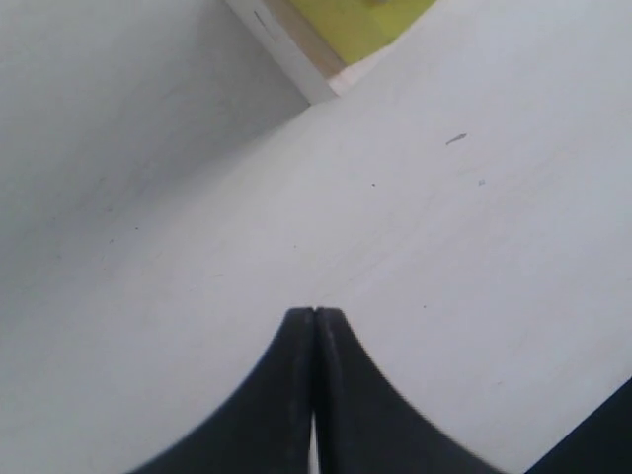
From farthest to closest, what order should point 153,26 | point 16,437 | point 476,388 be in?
point 476,388 → point 16,437 → point 153,26

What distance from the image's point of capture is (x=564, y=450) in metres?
0.34

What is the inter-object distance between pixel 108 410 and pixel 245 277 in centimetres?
11.2

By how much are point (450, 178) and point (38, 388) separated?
272mm

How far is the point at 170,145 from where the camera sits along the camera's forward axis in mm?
272

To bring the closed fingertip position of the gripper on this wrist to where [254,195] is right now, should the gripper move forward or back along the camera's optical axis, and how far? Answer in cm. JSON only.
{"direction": "forward", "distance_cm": 16.3}

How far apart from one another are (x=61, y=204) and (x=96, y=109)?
0.06m

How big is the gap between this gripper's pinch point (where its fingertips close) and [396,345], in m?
0.20

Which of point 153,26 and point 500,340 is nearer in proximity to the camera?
point 153,26

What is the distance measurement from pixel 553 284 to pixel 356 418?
0.29m

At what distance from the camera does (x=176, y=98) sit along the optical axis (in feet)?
0.88

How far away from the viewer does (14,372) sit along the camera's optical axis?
278 mm

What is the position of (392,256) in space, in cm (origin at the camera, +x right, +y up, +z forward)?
(4.9, -2.5, 30.2)

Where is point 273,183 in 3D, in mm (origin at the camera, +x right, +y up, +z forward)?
(-24, 19, 283)

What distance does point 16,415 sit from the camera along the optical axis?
28.2 cm

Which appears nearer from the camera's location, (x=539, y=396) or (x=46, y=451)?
(x=46, y=451)

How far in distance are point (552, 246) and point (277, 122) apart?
0.19 meters

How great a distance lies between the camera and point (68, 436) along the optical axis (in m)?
0.29

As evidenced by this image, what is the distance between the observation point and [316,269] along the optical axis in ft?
0.97

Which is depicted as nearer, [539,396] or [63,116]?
[63,116]

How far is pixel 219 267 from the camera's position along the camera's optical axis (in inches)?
11.27

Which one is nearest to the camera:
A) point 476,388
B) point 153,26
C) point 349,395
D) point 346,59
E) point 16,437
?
point 349,395

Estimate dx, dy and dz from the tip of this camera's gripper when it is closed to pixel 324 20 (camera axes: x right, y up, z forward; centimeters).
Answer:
(0.2, 10.2, 5.6)

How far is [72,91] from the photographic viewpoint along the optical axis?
10.24 inches

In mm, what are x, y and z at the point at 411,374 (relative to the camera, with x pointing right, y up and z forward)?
(63, -103, 316)

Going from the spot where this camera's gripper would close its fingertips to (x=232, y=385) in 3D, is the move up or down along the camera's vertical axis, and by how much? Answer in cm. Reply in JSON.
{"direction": "down", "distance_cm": 7.2}

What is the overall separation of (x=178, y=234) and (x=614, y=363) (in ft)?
1.00
